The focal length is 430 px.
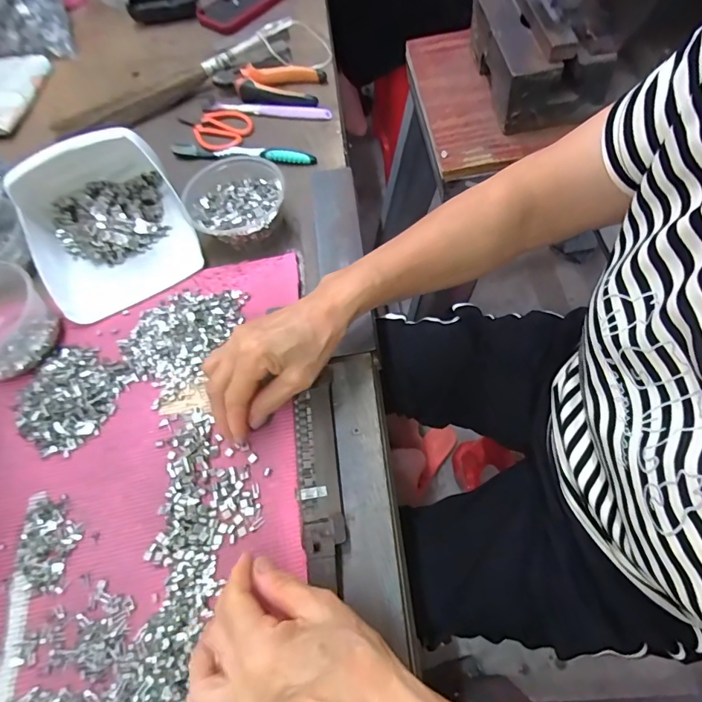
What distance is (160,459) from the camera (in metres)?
0.394

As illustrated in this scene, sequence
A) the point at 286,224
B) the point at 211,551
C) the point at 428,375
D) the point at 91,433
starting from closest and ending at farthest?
the point at 211,551 → the point at 91,433 → the point at 286,224 → the point at 428,375

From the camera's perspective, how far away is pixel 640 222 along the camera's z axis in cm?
27.1

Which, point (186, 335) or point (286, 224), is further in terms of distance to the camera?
point (286, 224)

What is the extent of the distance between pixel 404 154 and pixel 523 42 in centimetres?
33.0

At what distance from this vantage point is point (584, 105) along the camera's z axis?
52.5 centimetres

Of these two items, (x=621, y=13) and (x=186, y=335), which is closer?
(x=186, y=335)

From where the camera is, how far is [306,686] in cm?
23.3

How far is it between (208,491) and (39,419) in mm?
171

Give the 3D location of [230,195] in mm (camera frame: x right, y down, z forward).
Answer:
(-128, -171, 498)

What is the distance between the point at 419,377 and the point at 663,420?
0.337 metres

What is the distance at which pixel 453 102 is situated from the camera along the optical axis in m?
0.607

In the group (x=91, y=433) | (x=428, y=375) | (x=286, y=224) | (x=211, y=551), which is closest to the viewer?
(x=211, y=551)

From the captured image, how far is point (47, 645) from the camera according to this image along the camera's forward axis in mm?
344

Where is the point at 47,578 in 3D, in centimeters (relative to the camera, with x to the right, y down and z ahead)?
(-23.1, 17.7, 36.5)

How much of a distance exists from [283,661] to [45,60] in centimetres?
89.0

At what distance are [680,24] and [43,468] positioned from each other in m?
0.830

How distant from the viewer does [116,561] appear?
363 millimetres

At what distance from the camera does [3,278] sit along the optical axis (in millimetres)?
516

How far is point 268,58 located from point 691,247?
2.106ft

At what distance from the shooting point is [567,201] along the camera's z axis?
340 mm

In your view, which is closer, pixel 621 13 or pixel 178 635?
pixel 178 635

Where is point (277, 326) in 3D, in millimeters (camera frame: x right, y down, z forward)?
(-52, -18, 337)
